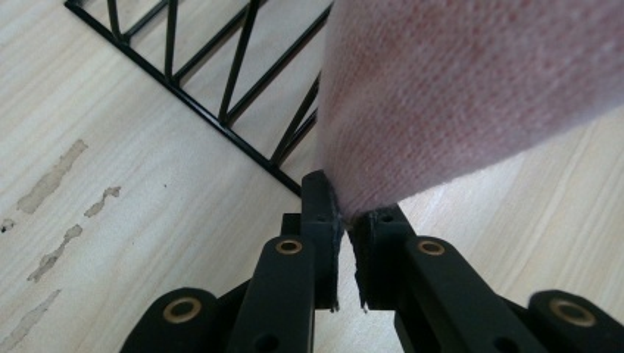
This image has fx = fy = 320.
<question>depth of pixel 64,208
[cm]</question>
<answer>The depth is 14.2 centimeters.</answer>
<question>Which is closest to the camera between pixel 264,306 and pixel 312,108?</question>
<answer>The closer one is pixel 264,306.</answer>
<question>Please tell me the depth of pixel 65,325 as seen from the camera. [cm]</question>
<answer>About 13.5 centimeters.</answer>
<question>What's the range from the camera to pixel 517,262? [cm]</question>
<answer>16.7 centimeters.</answer>
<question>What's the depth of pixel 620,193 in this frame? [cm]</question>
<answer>The depth is 18.0 centimeters.</answer>
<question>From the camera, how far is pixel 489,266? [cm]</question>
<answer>16.4 centimeters, roughly.</answer>
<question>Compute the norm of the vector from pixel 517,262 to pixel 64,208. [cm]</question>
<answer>About 22.3 centimeters, straight-line.</answer>
